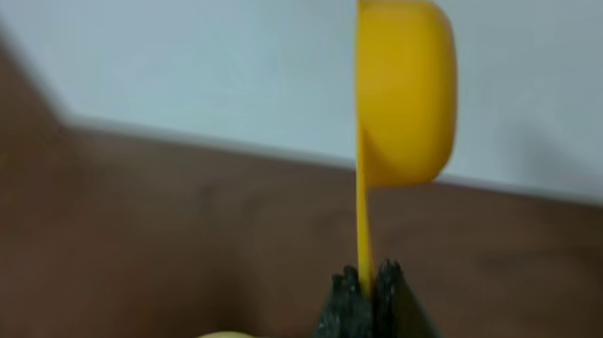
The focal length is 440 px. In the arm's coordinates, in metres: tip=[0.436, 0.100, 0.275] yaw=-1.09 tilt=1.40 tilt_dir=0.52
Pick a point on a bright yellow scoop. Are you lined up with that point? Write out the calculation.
Bright yellow scoop: at (406, 44)
Spot straight below the gripper: below the image
Error right in the image ≈ 0.021 m
Error up in the image ≈ 0.052 m
Image right, in the arm's axes = (cos(yaw), sin(yaw)) = (cos(-1.09), sin(-1.09)) = (0.462, -0.887)
Image up, in the arm's axes = (-sin(yaw), cos(yaw)) = (0.887, 0.462)
Move = error right × image right + error up × image up = 0.021 × (0.462, -0.887) + 0.052 × (0.887, 0.462) = (0.056, 0.005) m
Target = tip + move = (0.436, 0.100) + (0.056, 0.005) = (0.492, 0.105) m
Distance to move = √(0.056² + 0.005²) = 0.056 m
Lined up (within 0.02 m)? 0.056 ≥ 0.02, so no
